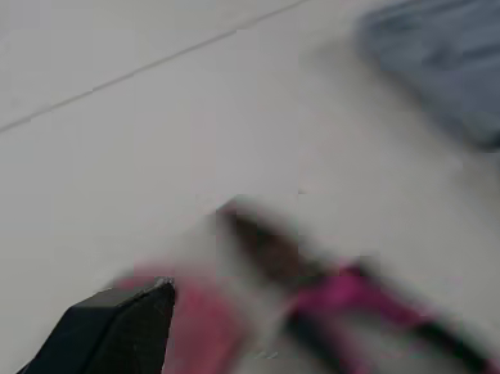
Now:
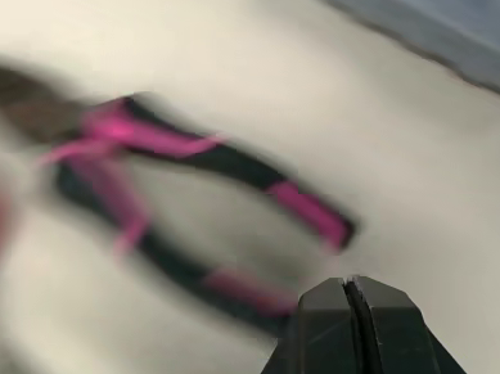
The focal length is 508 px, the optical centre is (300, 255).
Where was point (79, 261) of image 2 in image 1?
out of view
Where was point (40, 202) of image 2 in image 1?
[271, 337]
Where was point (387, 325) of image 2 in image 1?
on the gripper
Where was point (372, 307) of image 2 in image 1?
on the gripper
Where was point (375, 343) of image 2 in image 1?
on the gripper
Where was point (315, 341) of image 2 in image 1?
on the gripper
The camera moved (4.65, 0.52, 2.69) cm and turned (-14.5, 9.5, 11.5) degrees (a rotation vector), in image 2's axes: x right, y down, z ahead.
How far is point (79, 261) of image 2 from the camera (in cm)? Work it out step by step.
Same point in image 1: out of view, so can't triangulate
Estimated depth: about 16.7 cm
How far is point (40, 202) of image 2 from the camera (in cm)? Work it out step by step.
Same point in image 1: (271, 337)
Lens distortion: small
Corrected for the turn = (271, 337) rotated by (14.5, -9.5, -11.5) degrees = (190, 221)
Parallax in x = 190 - 40 = 150 px
Pixels from centre = 190 - 300 = -110 px
Depth = (focal length * move right - pixels from centre * move ahead) / parallax = (508 * 4.65 - (-110) * 2.69) / 150 = (2362.2 - (-295.9)) / 150 = 2658.1 / 150 = 17.7 cm
